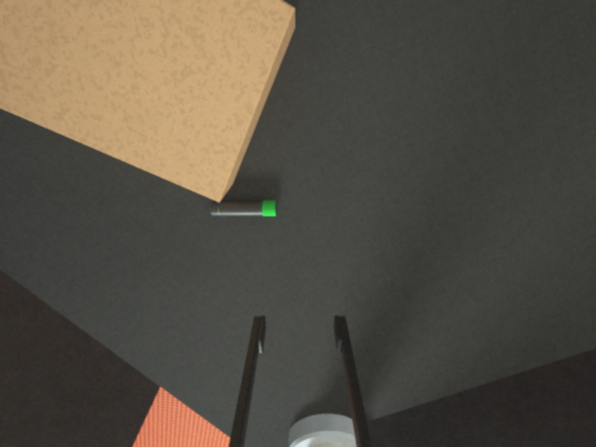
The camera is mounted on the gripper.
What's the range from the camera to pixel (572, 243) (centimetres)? 20.2 cm
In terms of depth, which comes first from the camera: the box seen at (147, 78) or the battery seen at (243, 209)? The box
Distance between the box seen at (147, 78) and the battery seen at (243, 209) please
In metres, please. 0.086 m
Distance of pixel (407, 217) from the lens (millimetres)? 191 mm
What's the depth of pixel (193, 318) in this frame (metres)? 0.235 m
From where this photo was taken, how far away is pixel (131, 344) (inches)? 9.8 in
